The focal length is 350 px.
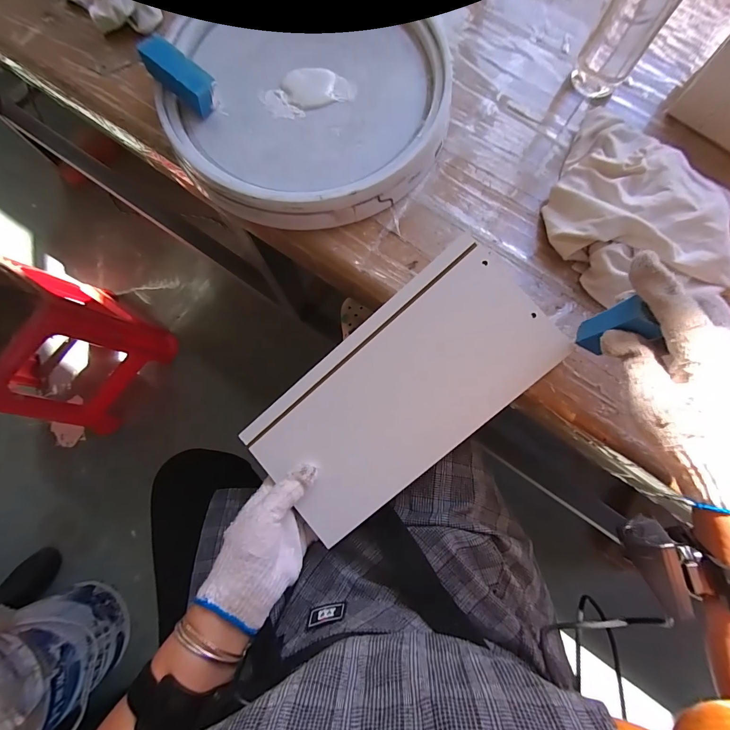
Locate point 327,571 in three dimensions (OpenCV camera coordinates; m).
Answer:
(-0.039, 0.213, 0.355)

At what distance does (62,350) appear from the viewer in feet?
3.86

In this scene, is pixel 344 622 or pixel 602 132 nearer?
pixel 344 622

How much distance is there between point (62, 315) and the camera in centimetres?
79.6

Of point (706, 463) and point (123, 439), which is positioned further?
point (123, 439)

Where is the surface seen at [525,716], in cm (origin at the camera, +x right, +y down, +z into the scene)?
(8.4, 18.4, 18.1)

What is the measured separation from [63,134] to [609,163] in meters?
1.47

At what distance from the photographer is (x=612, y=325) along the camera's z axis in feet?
0.85

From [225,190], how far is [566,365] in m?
0.36

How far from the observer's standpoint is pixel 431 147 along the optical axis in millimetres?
347

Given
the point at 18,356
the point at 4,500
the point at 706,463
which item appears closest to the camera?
the point at 706,463

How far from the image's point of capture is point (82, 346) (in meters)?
1.14

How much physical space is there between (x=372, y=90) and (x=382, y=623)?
51.5 centimetres

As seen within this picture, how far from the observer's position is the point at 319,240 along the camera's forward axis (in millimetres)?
351

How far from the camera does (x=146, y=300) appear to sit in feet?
3.84

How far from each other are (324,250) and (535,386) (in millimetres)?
242

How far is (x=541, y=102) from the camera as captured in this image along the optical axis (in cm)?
38.5

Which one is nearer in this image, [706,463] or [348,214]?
[706,463]

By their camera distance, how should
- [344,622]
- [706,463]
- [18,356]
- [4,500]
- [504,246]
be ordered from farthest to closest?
[4,500] > [18,356] > [504,246] > [344,622] > [706,463]

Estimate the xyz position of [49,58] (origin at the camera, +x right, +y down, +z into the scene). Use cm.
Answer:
(-35.9, -34.9, 39.4)

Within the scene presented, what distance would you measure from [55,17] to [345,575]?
0.71 meters

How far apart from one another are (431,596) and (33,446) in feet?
4.29

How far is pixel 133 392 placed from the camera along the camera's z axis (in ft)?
3.52
